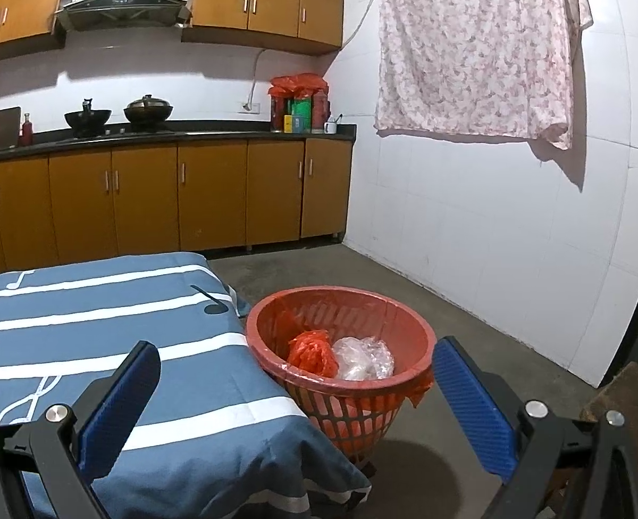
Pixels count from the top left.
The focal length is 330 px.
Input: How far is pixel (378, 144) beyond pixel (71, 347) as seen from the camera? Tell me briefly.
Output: Looks like 1.60 m.
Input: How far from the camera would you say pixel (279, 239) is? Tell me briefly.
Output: About 2.14 m.
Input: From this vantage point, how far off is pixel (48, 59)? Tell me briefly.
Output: That's 1.32 m.
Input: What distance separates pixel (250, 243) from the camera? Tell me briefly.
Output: 2.04 m or so.
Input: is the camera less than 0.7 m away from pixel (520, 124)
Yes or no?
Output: No
